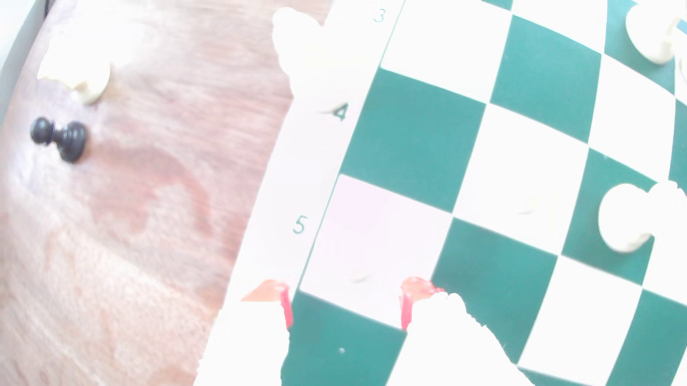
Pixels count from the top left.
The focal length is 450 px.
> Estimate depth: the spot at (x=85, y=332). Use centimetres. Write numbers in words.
Fifteen centimetres.
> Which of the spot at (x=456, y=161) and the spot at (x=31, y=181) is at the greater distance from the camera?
The spot at (x=31, y=181).
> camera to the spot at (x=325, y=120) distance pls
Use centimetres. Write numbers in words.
Fourteen centimetres.
